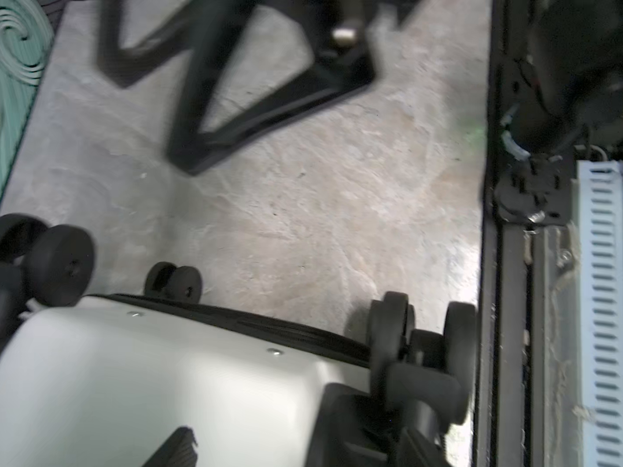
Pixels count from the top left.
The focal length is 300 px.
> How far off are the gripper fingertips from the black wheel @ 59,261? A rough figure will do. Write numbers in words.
two hundred two millimetres
